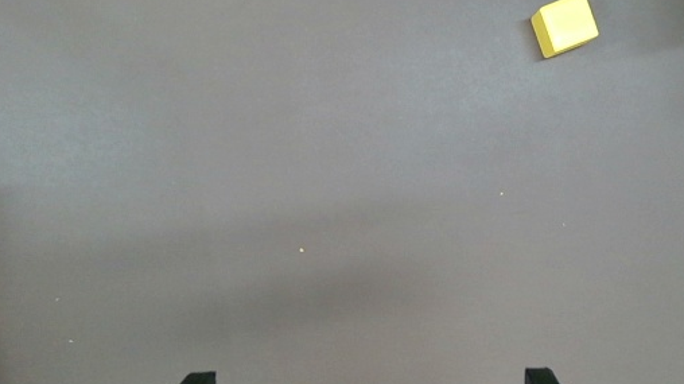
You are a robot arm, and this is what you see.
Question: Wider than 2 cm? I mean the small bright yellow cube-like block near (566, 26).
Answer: yes

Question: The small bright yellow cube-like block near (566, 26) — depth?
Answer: I'd estimate 54.5 cm.

